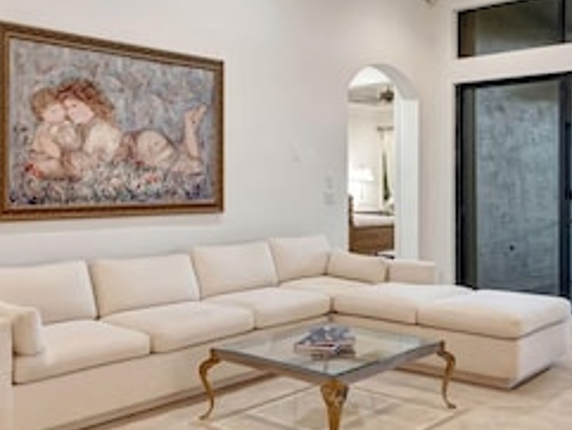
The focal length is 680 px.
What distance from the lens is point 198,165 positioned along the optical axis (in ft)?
16.4

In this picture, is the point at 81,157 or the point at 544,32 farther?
the point at 544,32

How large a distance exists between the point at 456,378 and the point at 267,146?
237 cm

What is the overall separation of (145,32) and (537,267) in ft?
14.0

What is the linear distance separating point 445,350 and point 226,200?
6.96 ft

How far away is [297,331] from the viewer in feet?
13.2

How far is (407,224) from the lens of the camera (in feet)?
23.4

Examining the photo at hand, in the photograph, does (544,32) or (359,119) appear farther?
(359,119)

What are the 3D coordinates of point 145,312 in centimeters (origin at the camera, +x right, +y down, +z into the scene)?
(-79, 56, 421)

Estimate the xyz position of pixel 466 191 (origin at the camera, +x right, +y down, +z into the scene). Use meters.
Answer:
(1.93, -0.26, 7.01)

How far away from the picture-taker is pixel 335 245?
606 cm

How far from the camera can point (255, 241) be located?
5.42 m

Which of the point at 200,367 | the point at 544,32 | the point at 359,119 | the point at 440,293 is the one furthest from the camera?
the point at 359,119

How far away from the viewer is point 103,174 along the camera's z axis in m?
4.51

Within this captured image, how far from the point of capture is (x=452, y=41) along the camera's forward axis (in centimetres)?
690

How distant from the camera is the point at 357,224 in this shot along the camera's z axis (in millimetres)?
8873

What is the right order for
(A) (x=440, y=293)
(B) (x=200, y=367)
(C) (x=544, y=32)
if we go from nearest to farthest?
1. (B) (x=200, y=367)
2. (A) (x=440, y=293)
3. (C) (x=544, y=32)

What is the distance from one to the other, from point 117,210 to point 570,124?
410 centimetres

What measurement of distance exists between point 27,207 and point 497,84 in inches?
180

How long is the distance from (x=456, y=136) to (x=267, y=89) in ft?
8.11

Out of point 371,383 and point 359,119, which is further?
point 359,119

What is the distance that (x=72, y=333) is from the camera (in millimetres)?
3727

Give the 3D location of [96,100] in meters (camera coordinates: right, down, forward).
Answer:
(-1.16, -0.73, 4.45)
